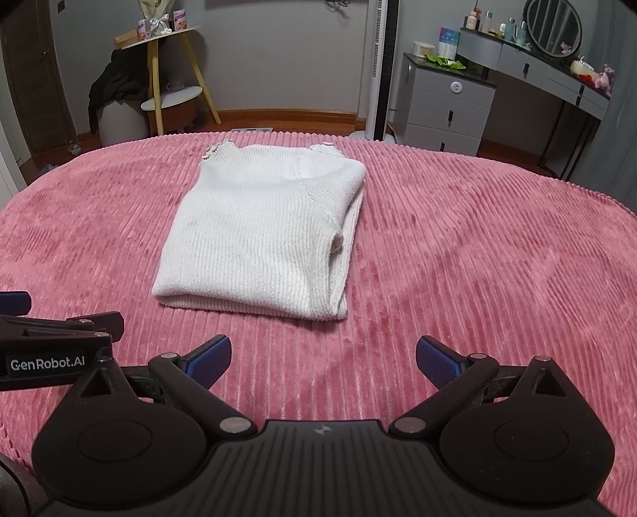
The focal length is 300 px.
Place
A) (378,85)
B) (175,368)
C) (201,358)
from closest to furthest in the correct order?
(175,368) < (201,358) < (378,85)

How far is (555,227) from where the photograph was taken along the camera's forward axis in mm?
383

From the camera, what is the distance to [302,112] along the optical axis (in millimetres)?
1659

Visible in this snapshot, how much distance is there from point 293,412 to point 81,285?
0.303 metres

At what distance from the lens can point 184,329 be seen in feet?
0.855

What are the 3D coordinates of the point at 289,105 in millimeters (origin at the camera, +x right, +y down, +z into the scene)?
(-217, -1012, 1654)

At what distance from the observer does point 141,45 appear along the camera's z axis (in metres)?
1.130

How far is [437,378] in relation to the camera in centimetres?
11.1

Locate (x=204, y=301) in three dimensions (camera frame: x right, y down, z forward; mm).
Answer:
(-114, 32, 268)

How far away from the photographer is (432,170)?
0.454m

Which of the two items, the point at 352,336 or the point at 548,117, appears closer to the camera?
the point at 352,336

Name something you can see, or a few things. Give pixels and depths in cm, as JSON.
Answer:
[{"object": "white sweater", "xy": [263, 235], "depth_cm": 27.9}]

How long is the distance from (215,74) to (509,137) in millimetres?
1923

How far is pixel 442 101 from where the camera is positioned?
111.6 centimetres

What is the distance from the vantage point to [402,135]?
1.330 metres

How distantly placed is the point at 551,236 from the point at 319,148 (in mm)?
384

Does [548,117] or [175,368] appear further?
[548,117]

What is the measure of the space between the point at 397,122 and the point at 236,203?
54.90 inches
